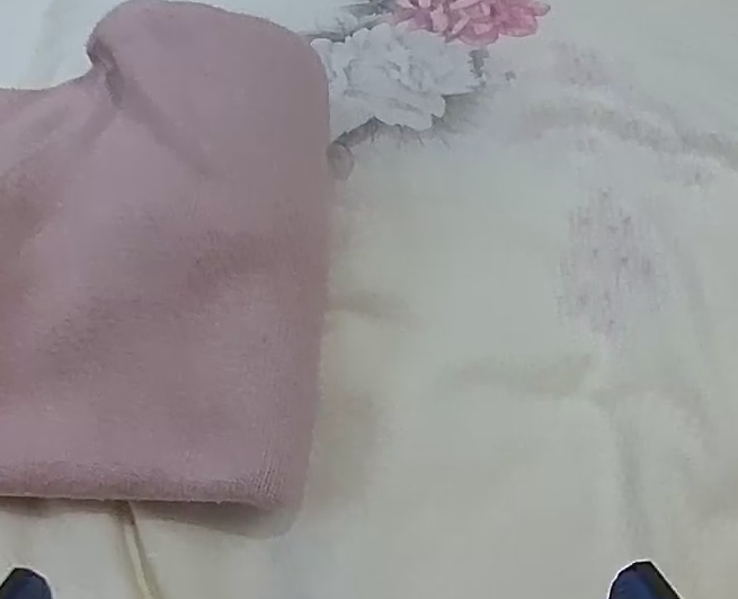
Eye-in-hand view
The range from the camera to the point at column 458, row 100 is 17.2 inches.
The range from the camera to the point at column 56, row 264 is 11.9 inches.
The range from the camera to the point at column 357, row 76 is 17.7 inches.
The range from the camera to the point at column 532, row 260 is 14.5 inches.
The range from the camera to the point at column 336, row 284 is 13.9 inches.
